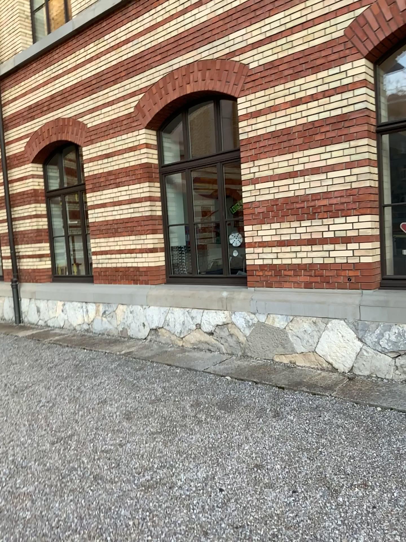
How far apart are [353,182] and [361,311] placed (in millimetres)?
1347

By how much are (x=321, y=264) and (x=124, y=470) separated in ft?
9.71

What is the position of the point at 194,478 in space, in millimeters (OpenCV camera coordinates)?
(-50, 1410, 2973)

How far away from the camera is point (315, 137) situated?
194 inches

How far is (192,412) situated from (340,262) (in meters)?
2.20

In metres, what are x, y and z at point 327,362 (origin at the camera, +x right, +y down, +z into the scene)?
(1.37, 1.05, 4.89)

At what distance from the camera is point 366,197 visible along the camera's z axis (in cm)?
462

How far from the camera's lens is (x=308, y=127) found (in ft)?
16.4

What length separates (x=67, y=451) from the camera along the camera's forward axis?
3535 mm

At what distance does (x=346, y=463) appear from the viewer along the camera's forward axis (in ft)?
9.88

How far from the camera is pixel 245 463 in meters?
3.11

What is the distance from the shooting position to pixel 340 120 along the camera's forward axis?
475 centimetres

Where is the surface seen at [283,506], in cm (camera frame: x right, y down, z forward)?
(47, 140, 261)

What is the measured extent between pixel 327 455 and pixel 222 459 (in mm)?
740

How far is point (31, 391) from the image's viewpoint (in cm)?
497

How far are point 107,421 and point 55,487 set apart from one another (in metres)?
1.04

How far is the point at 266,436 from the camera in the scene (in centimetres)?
351
